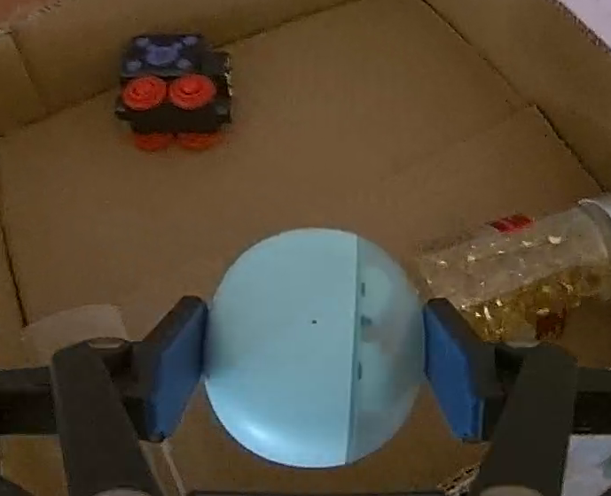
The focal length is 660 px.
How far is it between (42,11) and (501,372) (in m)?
0.25

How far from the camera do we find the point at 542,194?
26.8 centimetres

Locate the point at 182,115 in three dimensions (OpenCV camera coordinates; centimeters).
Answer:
(-5.3, -5.6, 27.3)

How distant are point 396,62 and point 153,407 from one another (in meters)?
0.25

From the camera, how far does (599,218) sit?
0.21 m

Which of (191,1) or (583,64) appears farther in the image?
(191,1)

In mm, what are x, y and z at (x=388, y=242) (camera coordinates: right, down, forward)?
(33, -2, 265)

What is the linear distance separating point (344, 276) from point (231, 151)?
0.16 m

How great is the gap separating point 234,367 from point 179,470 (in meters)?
0.10

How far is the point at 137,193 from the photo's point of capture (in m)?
0.28

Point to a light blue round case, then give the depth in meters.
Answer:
[298,341], 0.137 meters

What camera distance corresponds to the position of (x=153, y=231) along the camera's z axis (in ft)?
0.89

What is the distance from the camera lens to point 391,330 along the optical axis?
14.0cm

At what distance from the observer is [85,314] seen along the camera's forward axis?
25.2cm

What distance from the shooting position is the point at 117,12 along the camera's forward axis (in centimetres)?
27.9

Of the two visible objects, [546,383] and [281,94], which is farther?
[281,94]

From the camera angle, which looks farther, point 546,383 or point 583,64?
point 583,64

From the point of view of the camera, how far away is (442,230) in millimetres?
265
